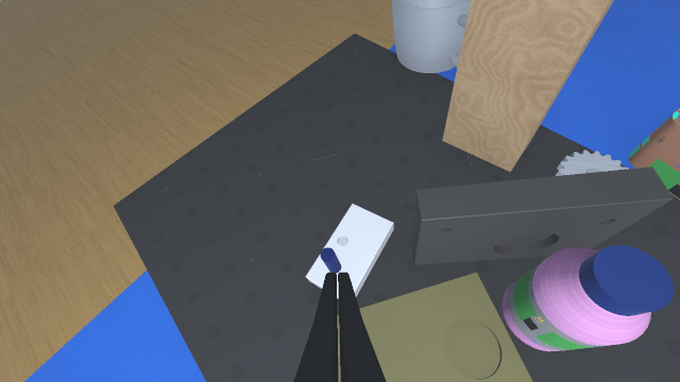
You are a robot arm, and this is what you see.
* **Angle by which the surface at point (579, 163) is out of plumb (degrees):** 90
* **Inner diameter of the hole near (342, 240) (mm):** 10
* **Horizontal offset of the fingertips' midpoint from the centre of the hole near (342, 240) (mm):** 49
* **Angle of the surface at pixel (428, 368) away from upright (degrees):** 90
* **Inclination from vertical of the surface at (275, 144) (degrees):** 90
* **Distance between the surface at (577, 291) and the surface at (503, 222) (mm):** 50
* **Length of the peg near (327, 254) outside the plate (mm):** 32
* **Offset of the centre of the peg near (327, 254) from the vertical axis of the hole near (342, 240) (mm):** 24
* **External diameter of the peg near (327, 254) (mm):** 11
